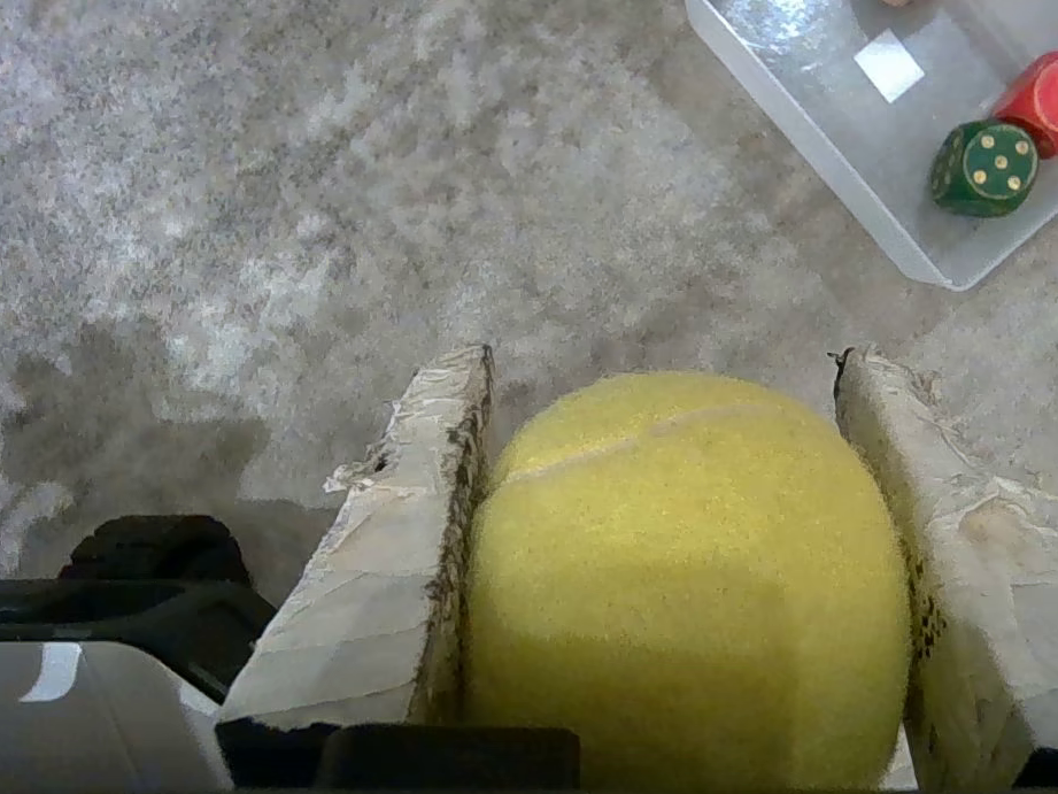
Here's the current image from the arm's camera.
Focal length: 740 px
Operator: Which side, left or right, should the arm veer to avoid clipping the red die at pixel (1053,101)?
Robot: left
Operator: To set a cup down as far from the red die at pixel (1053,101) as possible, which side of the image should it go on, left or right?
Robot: left
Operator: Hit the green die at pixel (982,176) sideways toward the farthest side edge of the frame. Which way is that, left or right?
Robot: left
